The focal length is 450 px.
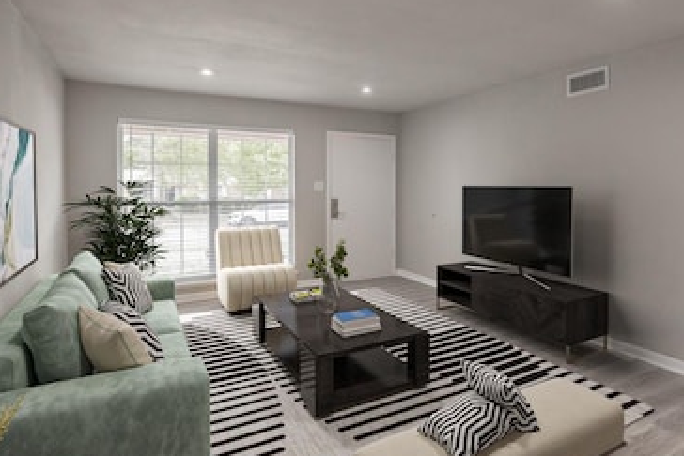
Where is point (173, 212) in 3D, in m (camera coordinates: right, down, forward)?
(-1.90, -0.21, 5.77)

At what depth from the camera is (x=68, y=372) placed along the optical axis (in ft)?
7.14

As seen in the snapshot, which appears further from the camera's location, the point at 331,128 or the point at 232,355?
the point at 331,128

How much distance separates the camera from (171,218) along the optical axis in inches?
227

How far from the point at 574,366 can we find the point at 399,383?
137cm

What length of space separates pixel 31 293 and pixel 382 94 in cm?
377

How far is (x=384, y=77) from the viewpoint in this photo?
448cm

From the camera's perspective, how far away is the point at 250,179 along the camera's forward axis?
238 inches

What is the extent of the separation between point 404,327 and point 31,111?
117 inches

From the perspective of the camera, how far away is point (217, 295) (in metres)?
5.75

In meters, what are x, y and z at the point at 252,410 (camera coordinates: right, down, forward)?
(-0.50, 1.09, 2.98)

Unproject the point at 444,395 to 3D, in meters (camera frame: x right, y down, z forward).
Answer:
(0.69, 1.07, 2.93)

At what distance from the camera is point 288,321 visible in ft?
11.1

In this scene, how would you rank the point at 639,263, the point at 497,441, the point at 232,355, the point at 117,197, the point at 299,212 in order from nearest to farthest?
the point at 497,441 < the point at 639,263 < the point at 232,355 < the point at 117,197 < the point at 299,212

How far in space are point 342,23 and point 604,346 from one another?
10.6ft

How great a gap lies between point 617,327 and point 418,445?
254 cm

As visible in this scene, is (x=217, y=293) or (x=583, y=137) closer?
(x=583, y=137)

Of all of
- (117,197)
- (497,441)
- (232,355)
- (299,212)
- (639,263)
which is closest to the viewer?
(497,441)

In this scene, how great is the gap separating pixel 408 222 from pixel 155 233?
3.22 m

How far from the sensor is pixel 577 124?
3707 millimetres

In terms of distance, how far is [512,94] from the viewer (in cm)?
447

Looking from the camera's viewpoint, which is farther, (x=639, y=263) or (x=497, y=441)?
(x=639, y=263)

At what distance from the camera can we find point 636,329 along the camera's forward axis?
3.31 meters
